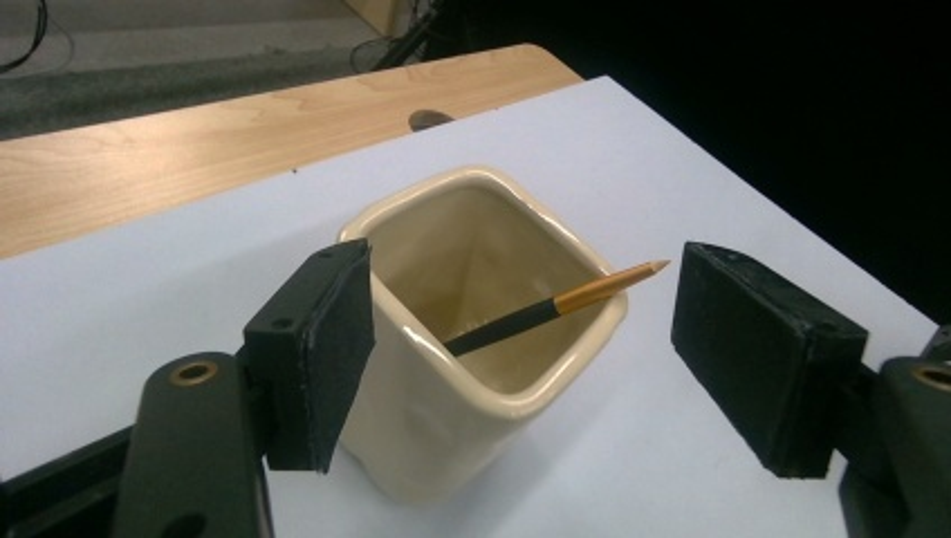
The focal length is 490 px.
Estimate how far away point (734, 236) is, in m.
0.430
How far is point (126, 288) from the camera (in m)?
0.225
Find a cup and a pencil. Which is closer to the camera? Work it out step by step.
Cup: pixel (476, 252), depth ≈ 21.1 cm
Pencil: pixel (593, 292), depth ≈ 16.1 cm
Depths: 16.1 < 21.1
Answer: pencil
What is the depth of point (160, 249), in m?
0.243
